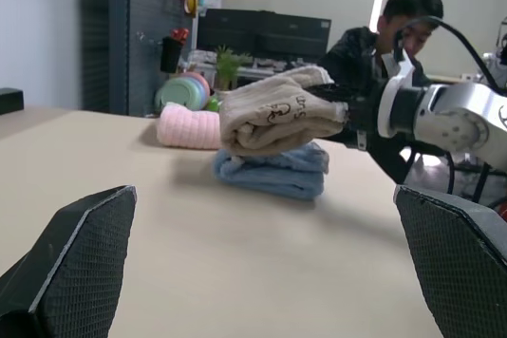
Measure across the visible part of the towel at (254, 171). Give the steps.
True span: about 14.1 cm
Edges: (214, 171), (327, 171)
Apparent span = 327 - 214 = 113 px
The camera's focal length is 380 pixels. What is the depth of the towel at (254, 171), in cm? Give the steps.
Distance from the camera = focal length * true span / apparent span = 380 * 14.1 / 113 = 47.4 cm
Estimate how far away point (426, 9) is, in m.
1.142
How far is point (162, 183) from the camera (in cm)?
45.3
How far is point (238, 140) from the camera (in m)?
0.448
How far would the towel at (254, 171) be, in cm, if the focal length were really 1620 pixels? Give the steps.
Distance from the camera = focal length * true span / apparent span = 1620 * 14.1 / 113 = 202.1 cm
